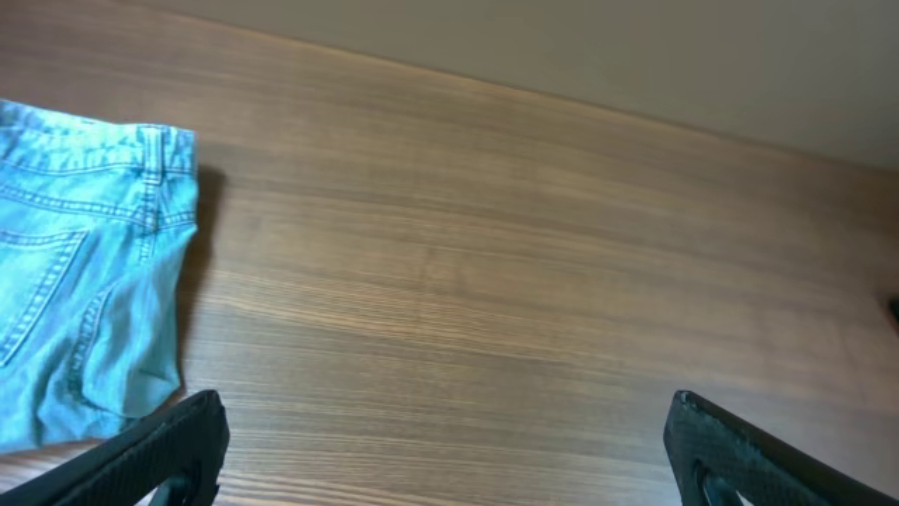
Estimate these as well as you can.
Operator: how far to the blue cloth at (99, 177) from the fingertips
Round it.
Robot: 41 centimetres
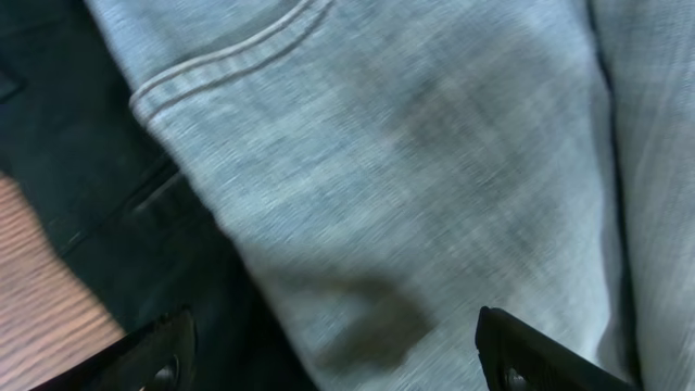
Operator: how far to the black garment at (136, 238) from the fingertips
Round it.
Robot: 8 centimetres
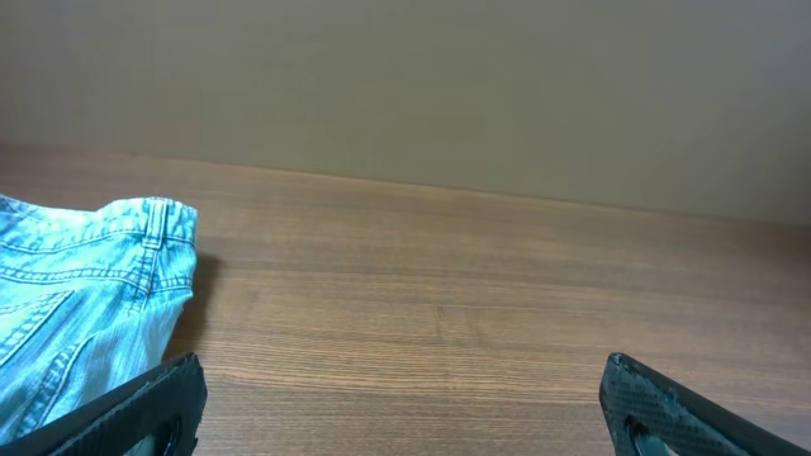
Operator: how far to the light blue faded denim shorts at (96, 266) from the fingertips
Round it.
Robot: 30 centimetres
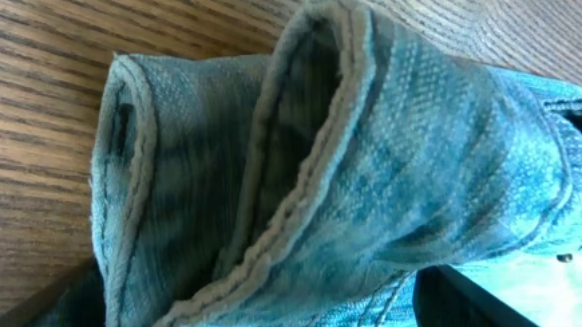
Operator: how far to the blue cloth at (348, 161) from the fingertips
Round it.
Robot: 5 centimetres
